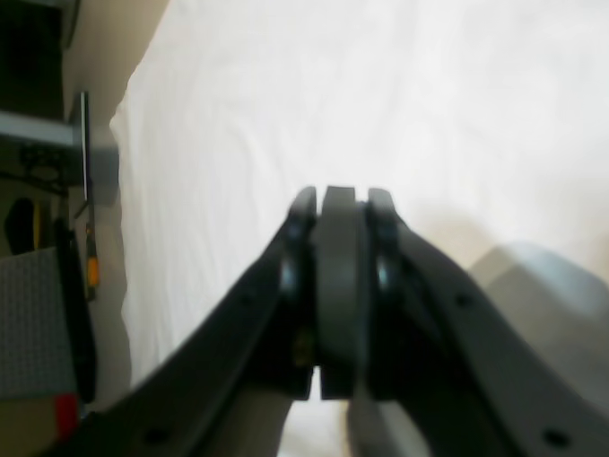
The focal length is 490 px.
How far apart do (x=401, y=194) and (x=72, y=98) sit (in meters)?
1.125

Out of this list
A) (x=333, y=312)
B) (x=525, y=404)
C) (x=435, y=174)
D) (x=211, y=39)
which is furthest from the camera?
(x=211, y=39)

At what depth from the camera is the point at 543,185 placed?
135 mm

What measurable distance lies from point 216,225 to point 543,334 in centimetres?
26.5

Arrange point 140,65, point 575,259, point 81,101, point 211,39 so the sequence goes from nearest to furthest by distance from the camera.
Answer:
point 575,259
point 211,39
point 140,65
point 81,101

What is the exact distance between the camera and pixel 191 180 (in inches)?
16.23

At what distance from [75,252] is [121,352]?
0.502m

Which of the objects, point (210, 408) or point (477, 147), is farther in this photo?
point (477, 147)

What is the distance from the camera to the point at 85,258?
983mm

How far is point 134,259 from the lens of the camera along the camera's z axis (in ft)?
1.945

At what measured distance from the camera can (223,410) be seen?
0.064 meters

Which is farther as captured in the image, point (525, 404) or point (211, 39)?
point (211, 39)

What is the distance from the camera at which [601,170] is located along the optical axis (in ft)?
0.395

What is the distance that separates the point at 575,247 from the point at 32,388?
1.556m

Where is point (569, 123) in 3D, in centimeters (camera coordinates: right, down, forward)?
(7.2, -2.9, 12.9)

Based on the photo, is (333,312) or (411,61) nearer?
(333,312)

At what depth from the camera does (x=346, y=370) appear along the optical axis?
0.087m

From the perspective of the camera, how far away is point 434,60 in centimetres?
17.6

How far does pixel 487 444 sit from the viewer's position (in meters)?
0.058

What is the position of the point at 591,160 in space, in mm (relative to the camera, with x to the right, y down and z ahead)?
(75, -18, 123)

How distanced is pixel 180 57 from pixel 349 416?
0.350 metres

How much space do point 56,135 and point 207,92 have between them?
0.832 meters

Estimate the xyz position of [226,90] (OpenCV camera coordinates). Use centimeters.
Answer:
(-5.2, -9.4, 35.2)
